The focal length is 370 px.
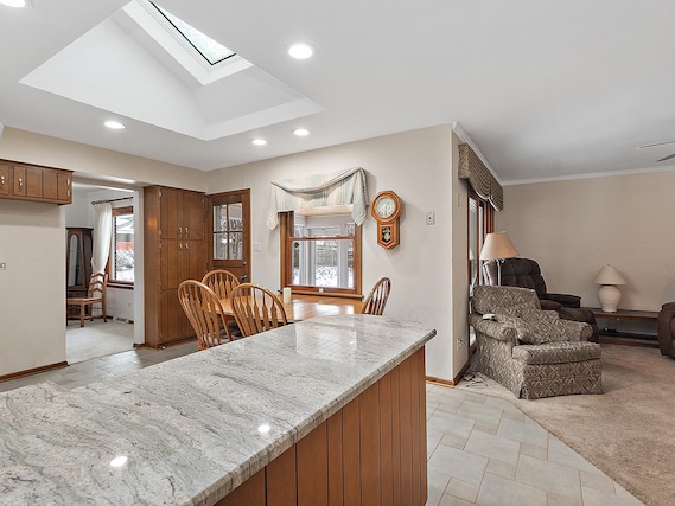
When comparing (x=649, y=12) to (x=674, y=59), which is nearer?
(x=649, y=12)

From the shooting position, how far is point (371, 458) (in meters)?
1.14

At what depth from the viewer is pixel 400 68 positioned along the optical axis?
236cm

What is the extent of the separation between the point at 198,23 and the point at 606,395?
13.2 feet

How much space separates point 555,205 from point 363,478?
5840mm

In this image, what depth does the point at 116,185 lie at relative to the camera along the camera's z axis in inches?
184

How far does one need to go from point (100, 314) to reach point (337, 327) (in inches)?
269

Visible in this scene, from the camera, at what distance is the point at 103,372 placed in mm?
3801

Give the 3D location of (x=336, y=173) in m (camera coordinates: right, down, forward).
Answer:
(-0.01, -0.85, 3.95)

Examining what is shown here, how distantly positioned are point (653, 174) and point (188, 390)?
650 cm

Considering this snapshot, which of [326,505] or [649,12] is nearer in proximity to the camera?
[326,505]

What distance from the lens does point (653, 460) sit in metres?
2.18

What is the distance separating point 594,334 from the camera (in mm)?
4681

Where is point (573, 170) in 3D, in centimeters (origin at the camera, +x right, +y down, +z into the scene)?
(334, -117, 522)

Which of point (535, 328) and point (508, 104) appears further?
point (535, 328)

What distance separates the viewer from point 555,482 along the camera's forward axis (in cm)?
200

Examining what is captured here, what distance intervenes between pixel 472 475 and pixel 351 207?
8.53 feet

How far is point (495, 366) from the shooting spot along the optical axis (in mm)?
3462

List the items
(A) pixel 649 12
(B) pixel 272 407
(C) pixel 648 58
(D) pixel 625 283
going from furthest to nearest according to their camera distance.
(D) pixel 625 283 → (C) pixel 648 58 → (A) pixel 649 12 → (B) pixel 272 407

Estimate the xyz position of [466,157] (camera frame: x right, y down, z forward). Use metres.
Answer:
(1.22, -0.91, 3.49)

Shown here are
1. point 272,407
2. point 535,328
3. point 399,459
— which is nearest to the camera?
point 272,407

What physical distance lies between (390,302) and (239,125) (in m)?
2.27

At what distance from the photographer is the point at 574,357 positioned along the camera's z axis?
122 inches
